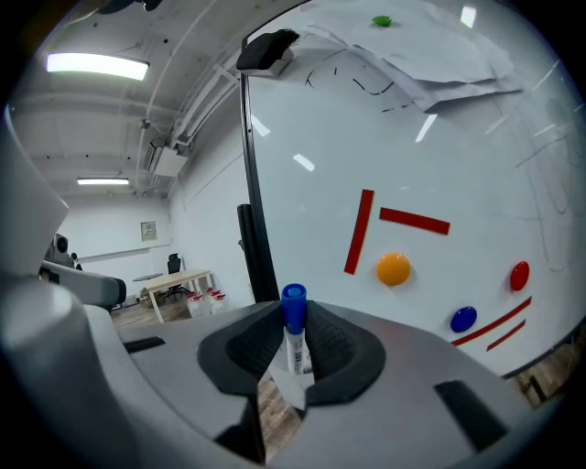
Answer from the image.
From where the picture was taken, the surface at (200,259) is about 239.7 centimetres away.
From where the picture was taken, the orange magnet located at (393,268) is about 10.0 centimetres away.
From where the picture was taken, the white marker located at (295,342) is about 9.9 centimetres away.
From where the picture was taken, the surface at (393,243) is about 10.5 centimetres away.
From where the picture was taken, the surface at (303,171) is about 14.4 centimetres away.
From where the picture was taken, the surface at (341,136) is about 11.8 centimetres away.
